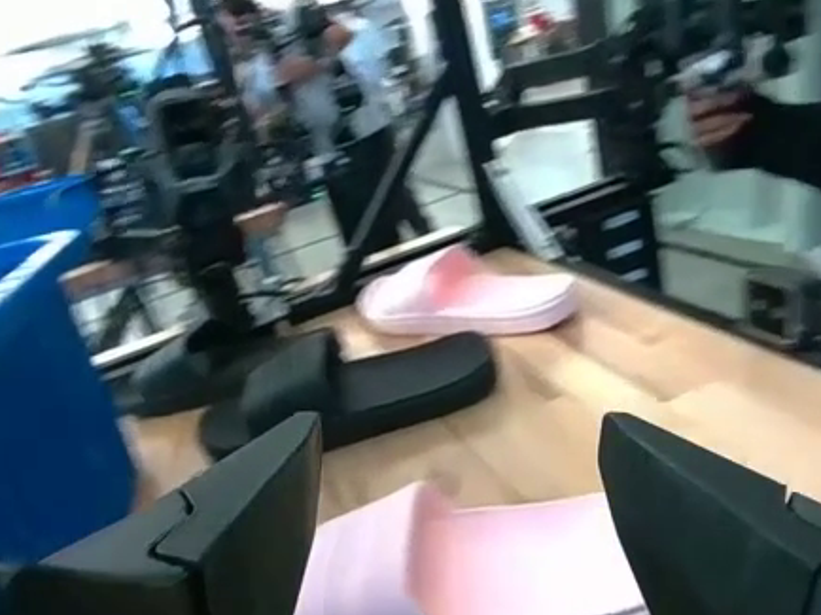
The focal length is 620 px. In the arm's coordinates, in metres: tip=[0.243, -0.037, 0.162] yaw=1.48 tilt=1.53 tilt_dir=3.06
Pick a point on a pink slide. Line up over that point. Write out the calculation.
Pink slide: at (470, 579)
Where the gripper would land: below the picture
Error right in the picture ≈ -0.028 m
Error up in the picture ≈ 0.127 m
Picture right, in the arm's axes = (cos(yaw), sin(yaw)) = (cos(1.48), sin(1.48)) = (0.091, 0.996)
Picture up, in the arm's axes = (-sin(yaw), cos(yaw)) = (-0.996, 0.091)
Move = error right × picture right + error up × picture up = -0.028 × (0.091, 0.996) + 0.127 × (-0.996, 0.091) = (-0.129, -0.016) m
Goal = tip + move = (0.243, -0.037) + (-0.129, -0.016) = (0.114, -0.053) m
Distance to move = √((-0.129)² + (-0.016)²) = 0.130 m
Already lined up (within 0.02 m)? 0.130 ≥ 0.02, so no
